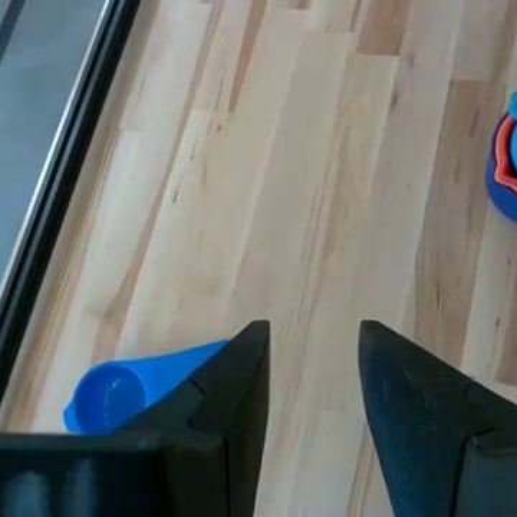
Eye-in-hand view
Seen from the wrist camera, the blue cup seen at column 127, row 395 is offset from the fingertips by 129 mm to the left.
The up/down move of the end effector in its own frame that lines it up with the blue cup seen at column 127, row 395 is 166 mm down.
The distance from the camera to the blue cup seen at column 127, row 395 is 363 mm.
